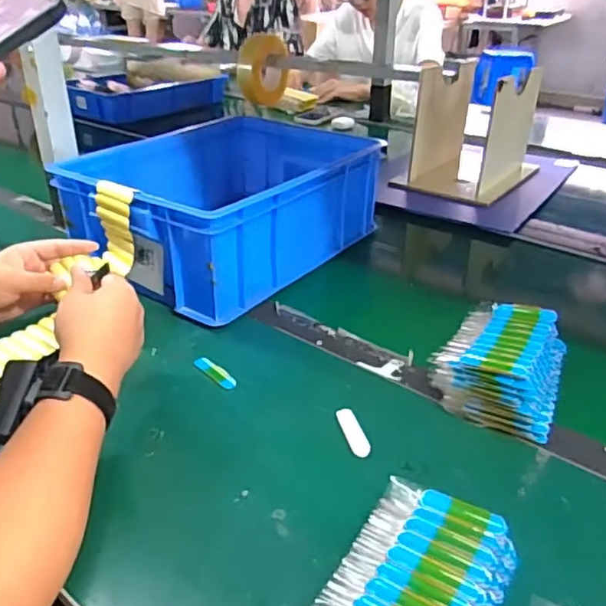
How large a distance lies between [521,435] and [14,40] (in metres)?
0.537

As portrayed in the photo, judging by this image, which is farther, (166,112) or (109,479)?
(166,112)

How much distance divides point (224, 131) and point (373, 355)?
0.546 metres

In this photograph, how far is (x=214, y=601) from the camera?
41.7 cm

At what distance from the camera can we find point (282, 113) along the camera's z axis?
173.8cm

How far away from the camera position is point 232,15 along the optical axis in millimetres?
2647

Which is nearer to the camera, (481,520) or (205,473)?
(481,520)

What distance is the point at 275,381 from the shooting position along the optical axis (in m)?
0.619

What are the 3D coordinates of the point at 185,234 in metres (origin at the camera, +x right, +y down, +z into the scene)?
(-0.135, -0.079, 0.673)

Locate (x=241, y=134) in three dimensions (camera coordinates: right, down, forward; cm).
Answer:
(-10.7, -29.5, 103.1)

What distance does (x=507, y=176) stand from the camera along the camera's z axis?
3.847 ft

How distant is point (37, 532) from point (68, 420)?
0.089 m

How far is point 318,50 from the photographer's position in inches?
92.62

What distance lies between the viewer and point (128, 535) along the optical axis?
0.456 metres

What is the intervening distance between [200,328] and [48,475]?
29.6 centimetres

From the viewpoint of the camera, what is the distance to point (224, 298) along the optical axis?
2.293ft

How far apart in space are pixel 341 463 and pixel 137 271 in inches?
14.89

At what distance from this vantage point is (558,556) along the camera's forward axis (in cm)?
44.8

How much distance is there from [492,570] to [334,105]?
5.311ft

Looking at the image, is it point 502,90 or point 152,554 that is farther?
point 502,90

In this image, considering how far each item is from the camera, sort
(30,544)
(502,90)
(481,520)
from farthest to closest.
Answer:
1. (502,90)
2. (481,520)
3. (30,544)

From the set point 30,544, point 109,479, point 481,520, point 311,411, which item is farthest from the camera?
point 311,411

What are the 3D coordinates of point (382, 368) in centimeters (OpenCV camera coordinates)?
(8.5, 7.1, 63.6)
